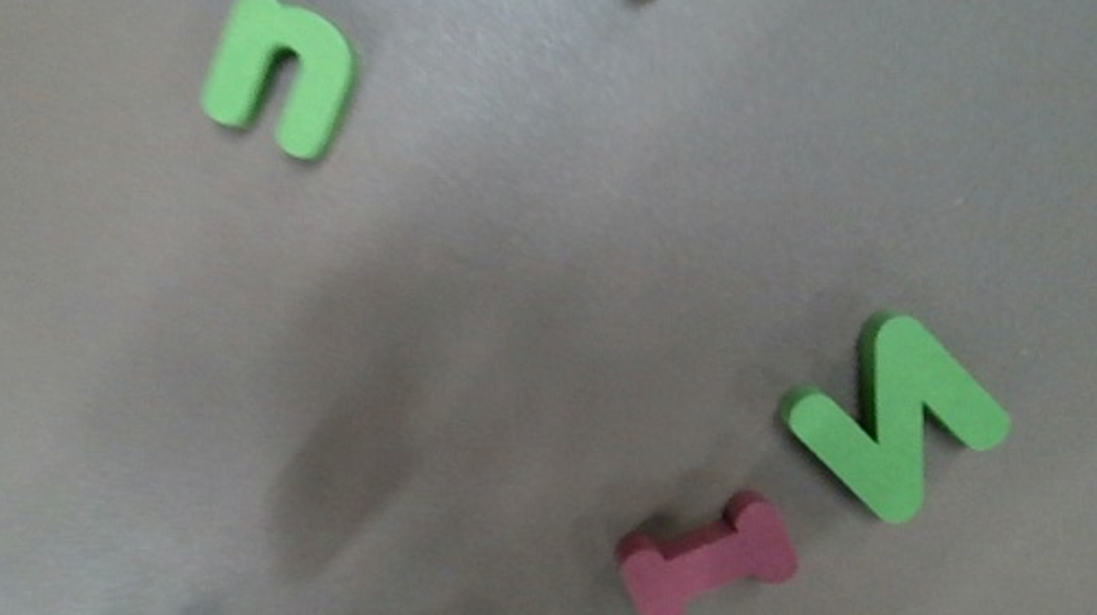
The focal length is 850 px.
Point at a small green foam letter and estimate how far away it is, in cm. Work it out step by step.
Position in the image: (263, 29)
Edge pixels: (218, 50), (348, 102)
Apparent span = sqrt((348 - 218)**2 + (102 - 50)**2) = 140 px
Physical span ~ 2.5 cm
Distance = focal length * physical span / apparent span = 850 * 2.5 / 140 = 15.2 cm
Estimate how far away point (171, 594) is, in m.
0.18
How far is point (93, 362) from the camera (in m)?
0.17
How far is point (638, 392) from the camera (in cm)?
16.4
